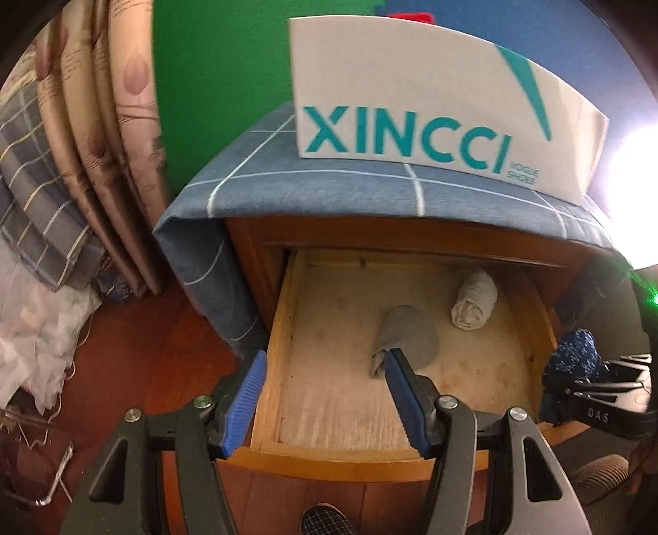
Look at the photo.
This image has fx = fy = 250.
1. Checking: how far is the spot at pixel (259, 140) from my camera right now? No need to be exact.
215 millimetres
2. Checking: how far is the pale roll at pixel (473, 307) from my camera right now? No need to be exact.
289 millimetres
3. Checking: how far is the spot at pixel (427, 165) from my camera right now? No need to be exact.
166 millimetres
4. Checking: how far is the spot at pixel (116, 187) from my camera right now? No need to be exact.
456 millimetres
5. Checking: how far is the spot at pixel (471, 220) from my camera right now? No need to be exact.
128 millimetres
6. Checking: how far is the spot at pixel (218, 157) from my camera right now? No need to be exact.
192 millimetres
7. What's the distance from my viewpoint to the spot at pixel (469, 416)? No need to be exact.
63 millimetres
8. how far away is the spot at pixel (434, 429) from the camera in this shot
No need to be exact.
64 millimetres
